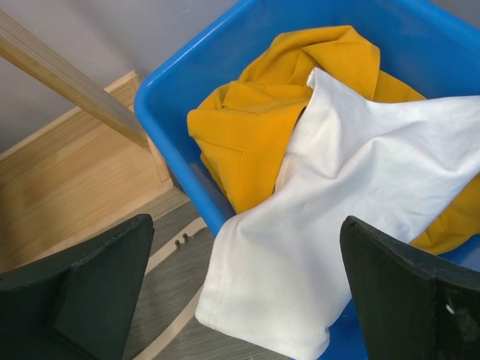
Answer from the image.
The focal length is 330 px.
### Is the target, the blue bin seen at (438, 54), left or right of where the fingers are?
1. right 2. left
1. right

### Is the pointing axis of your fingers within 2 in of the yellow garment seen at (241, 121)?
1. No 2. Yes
1. No

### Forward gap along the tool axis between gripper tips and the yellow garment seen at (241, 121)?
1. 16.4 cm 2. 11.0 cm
1. 16.4 cm

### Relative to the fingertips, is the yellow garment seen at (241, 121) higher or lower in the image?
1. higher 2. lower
1. higher

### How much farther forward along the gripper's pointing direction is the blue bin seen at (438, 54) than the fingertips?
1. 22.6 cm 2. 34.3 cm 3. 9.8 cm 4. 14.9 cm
1. 22.6 cm

